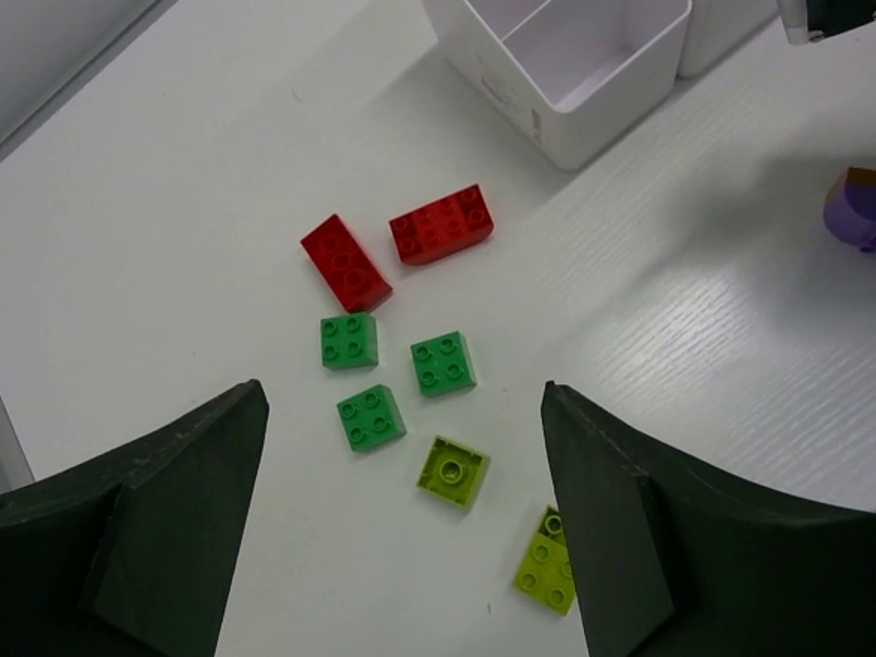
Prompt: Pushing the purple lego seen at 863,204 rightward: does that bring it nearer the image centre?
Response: no

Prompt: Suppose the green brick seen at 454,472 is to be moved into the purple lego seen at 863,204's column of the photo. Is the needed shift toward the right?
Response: yes

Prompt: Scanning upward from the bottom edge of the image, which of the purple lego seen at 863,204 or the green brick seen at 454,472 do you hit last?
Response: the purple lego

